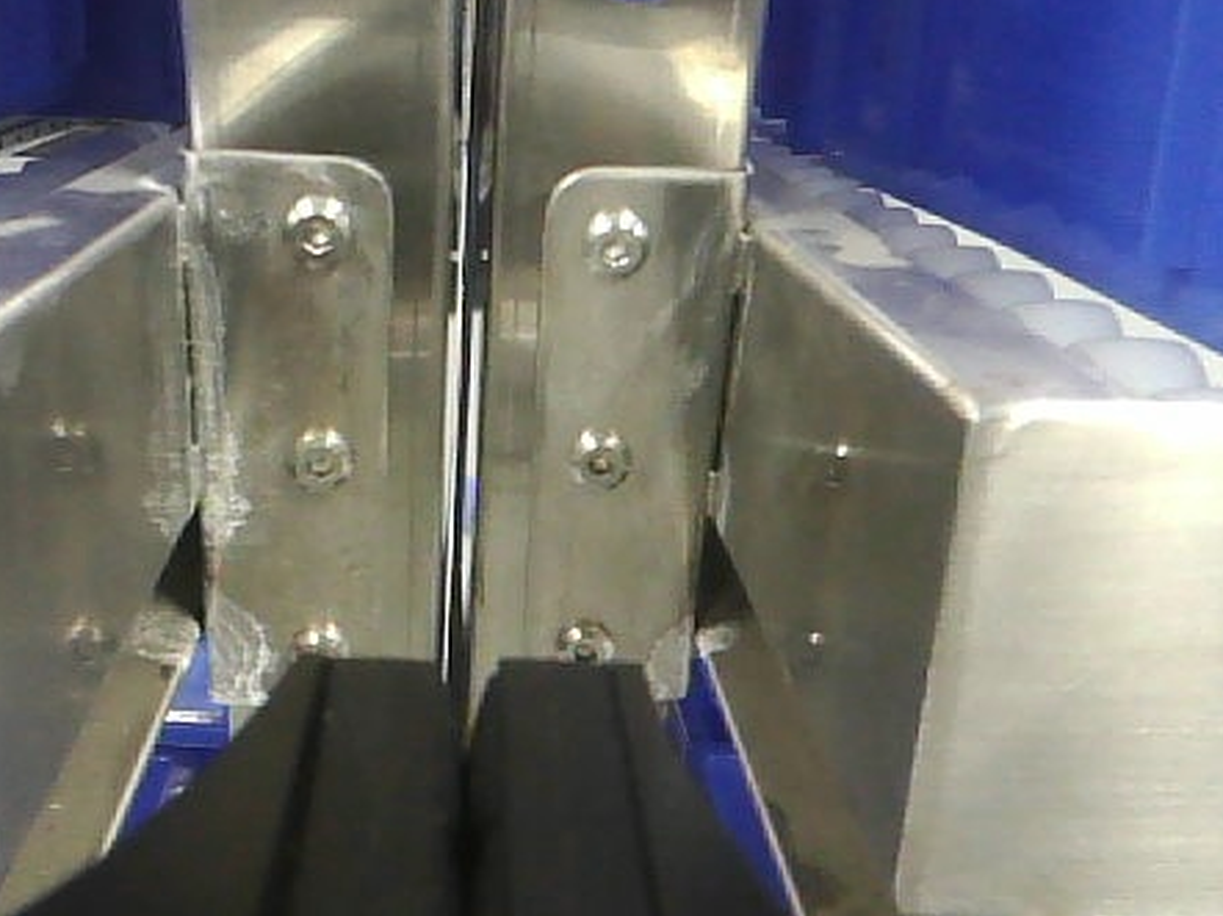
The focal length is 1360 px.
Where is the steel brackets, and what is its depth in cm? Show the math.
Location: (311, 410)
Edge pixels: (202, 430), (384, 420)
Size in the image = √((384 - 202)² + (430 - 420)²) = 182 px
True size ≈ 3.7 cm
Depth = focal length × true size / size in the image = 1360 × 3.7 / 182 = 27.6 cm
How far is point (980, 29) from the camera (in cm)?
39.4
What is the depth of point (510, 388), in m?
0.275
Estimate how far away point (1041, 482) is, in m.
0.148
